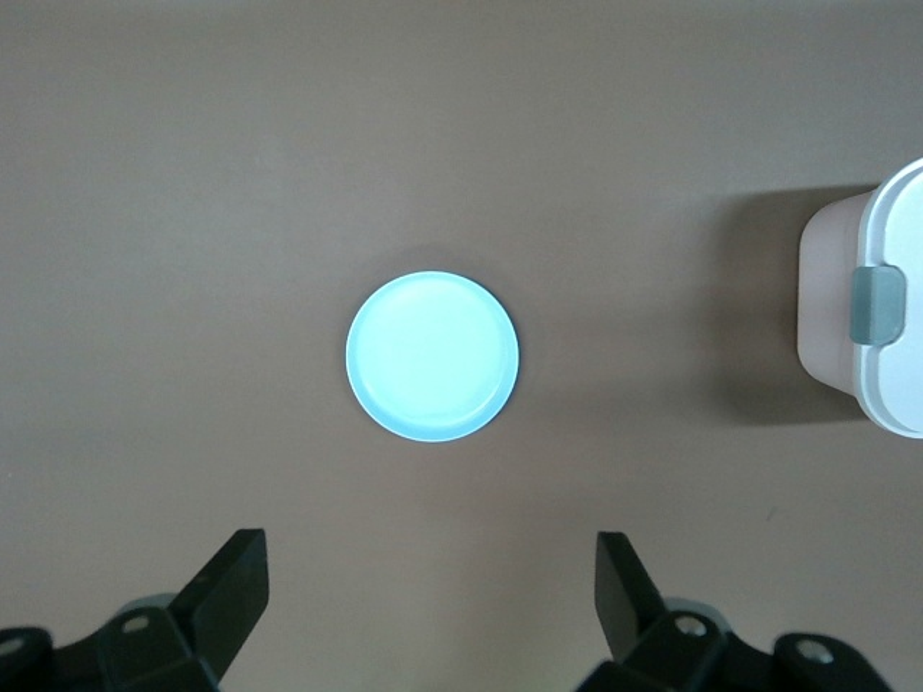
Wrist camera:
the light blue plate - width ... 18.7 centimeters
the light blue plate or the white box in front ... the white box
